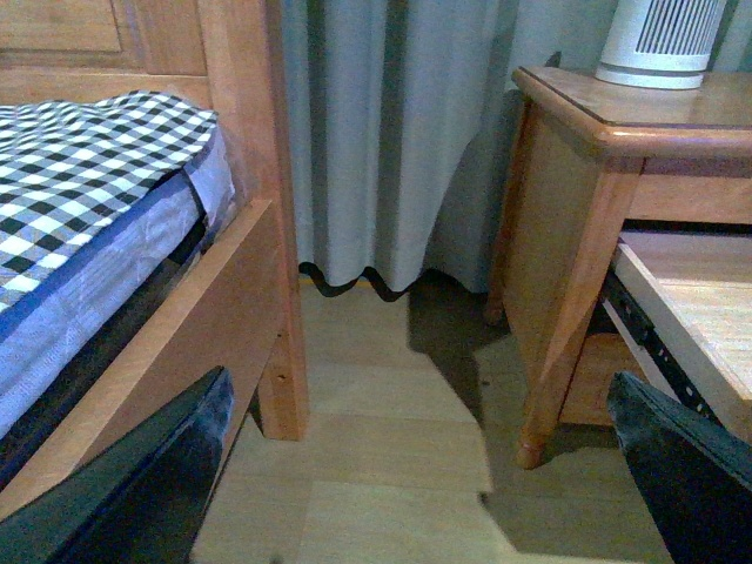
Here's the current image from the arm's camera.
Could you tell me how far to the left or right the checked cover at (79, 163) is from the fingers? 198mm left
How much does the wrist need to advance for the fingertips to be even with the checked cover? 220mm
